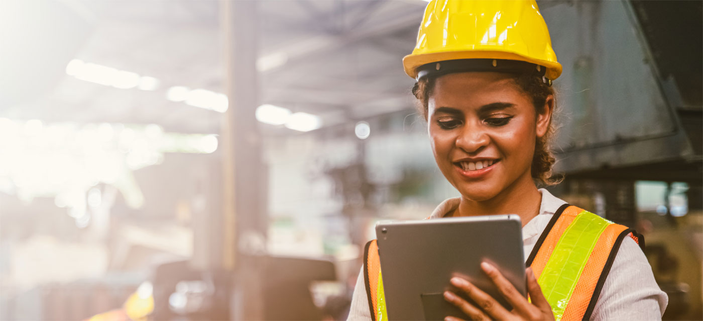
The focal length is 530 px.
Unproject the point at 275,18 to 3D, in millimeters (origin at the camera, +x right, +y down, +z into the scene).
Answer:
(-1439, -2692, 10164)

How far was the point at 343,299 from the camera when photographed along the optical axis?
32.3 ft

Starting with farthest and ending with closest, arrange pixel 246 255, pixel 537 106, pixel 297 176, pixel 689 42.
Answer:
pixel 297 176 → pixel 246 255 → pixel 689 42 → pixel 537 106

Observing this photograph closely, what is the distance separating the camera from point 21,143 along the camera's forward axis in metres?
9.95

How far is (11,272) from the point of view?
32.6ft

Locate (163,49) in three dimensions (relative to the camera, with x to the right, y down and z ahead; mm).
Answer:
(-3793, -2243, 10766)

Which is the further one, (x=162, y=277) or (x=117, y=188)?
(x=117, y=188)

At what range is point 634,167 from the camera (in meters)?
2.71

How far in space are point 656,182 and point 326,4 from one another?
777 centimetres

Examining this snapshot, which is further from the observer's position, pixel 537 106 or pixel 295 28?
pixel 295 28

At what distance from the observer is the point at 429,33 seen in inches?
52.1

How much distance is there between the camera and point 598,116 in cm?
262

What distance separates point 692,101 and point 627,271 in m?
1.44

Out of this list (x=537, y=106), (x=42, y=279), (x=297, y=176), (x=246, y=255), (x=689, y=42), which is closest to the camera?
(x=537, y=106)

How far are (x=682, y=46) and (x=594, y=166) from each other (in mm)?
695

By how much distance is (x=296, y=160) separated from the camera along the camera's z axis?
1738cm

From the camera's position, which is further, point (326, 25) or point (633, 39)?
point (326, 25)

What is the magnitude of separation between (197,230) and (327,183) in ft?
29.0

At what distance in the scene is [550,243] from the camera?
1.21 meters

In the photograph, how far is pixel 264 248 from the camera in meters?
8.09

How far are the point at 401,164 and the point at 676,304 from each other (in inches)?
431

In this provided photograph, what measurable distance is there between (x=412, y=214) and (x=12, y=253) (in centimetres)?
945

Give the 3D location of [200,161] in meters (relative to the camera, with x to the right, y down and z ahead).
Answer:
(-3.59, 0.02, 12.70)
